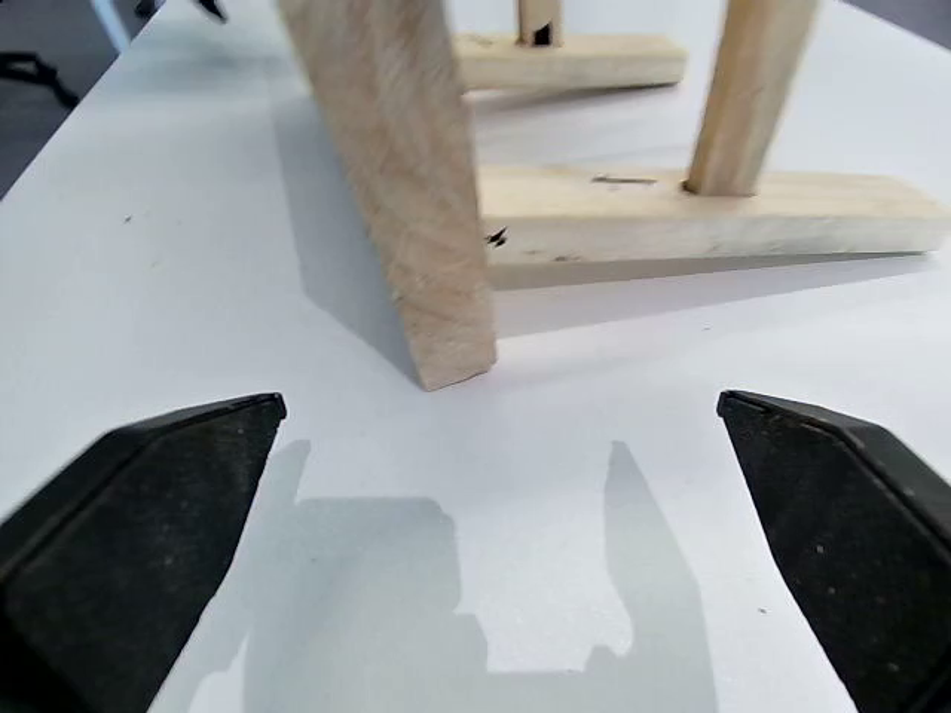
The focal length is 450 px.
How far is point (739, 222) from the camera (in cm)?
17.2
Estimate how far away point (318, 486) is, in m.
0.128
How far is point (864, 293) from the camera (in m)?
0.182
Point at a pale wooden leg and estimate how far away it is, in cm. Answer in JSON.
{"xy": [375, 55], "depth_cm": 8.3}
